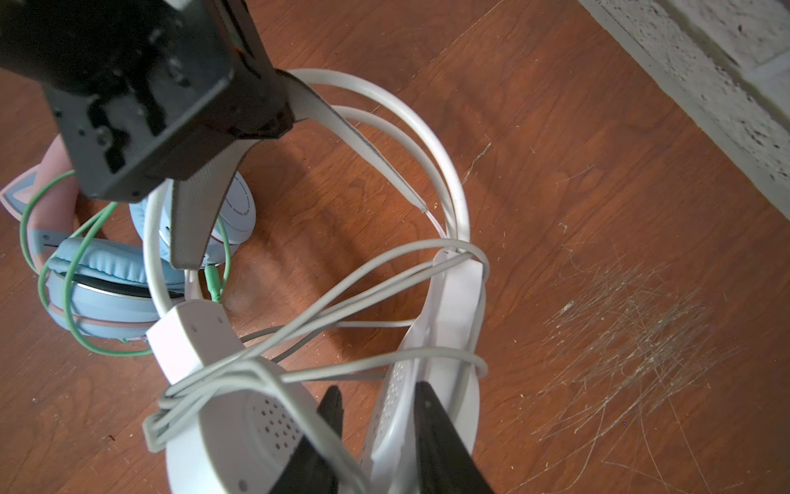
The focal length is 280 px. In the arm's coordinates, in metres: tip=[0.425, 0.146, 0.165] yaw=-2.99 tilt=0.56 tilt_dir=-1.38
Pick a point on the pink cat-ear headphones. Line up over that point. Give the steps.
Pink cat-ear headphones: at (98, 274)
Where the gripper would land: (380, 317)
Gap right in the image ≈ -0.182 m
Gap up in the image ≈ 0.039 m
Image right, in the arm's axes = (cos(yaw), sin(yaw)) = (cos(-2.99), sin(-2.99)) = (-0.989, -0.151)
Image up, in the arm's axes = (-sin(yaw), cos(yaw)) = (0.151, -0.989)
Move = gap right × image right + gap up × image up = -0.182 × (-0.989, -0.151) + 0.039 × (0.151, -0.989) = (0.186, -0.011) m
Target = tip + move = (0.425, 0.146) + (0.186, -0.011) = (0.611, 0.135) m
Length of the move = √(0.186² + (-0.011)²) = 0.186 m
Lined up before moving (within 0.02 m)? 0.186 ≥ 0.02, so no
